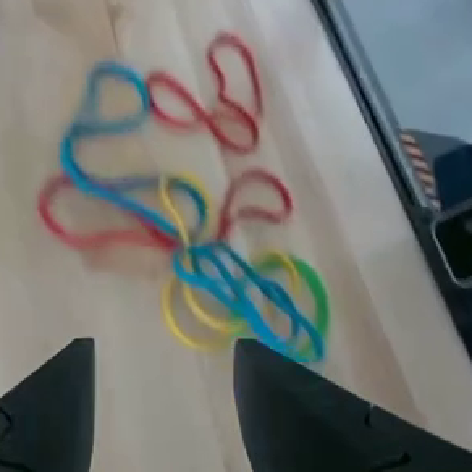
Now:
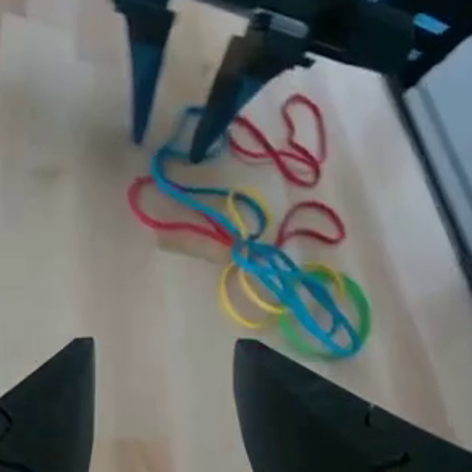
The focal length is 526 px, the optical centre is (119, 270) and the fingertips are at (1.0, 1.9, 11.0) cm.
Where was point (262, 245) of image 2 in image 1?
[205, 245]
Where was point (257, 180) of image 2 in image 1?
[190, 155]
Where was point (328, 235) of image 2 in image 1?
[275, 210]
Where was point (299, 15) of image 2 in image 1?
out of view
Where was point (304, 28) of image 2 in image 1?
out of view
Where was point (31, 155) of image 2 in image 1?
out of view
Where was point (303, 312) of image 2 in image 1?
[258, 322]
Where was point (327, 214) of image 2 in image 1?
[270, 183]
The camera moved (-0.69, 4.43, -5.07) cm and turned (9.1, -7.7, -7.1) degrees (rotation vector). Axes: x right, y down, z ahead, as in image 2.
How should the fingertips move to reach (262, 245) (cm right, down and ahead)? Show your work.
Same point in image 1: (205, 245)
Lens distortion: small
Without the rotation = (205, 245) rotated by (-9.1, 7.7, 7.1) degrees = (278, 345)
Parallax in y = 345 - 245 = 100 px
Pixels from centre = 345 - 270 = 75 px
Depth = (focal length * move down - pixels from centre * move ahead) / parallax = (526 * 4.43 - 75 * (-5.07)) / 100 = (2330.18 - (-380.25)) / 100 = 2710.43 / 100 = 27.1 cm
Right of the camera = (x - centre x) * depth / focal length = (262 - 119) * 27.1 / 526 = 7.4 cm
Down from the camera = (y - centre y) * depth / focal length = (245 - 270) * 27.1 / 526 = -1.3 cm
Offset = (right, down, depth) - fingertips = (7.4, -1.3, 27.1) - (1.0, 1.9, 11.0) = (6.4, -3.2, 16.1) cm
Is that point where the fingertips would close? no
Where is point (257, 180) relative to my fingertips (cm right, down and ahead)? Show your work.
Same point in image 1: (190, 155)
Lens distortion: small
Without the rotation = (190, 155) rotated by (-9.1, 7.7, 7.1) degrees = (270, 252)
Parallax in y = 252 - 180 = 72 px
Pixels from centre = 252 - 270 = -18 px
Depth = (focal length * move down - pixels from centre * move ahead) / parallax = (526 * 4.43 - (-18) * (-5.07)) / 72 = (2330.18 - 91.26) / 72 = 2238.92 / 72 = 31.1 cm
Right of the camera = (x - centre x) * depth / focal length = (257 - 119) * 31.1 / 526 = 8.2 cm
Down from the camera = (y - centre y) * depth / focal length = (180 - 270) * 31.1 / 526 = -5.3 cm
Offset = (right, down, depth) - fingertips = (8.2, -5.3, 31.1) - (1.0, 1.9, 11.0) = (7.2, -7.2, 20.1) cm
Is that point where the fingertips would close? no
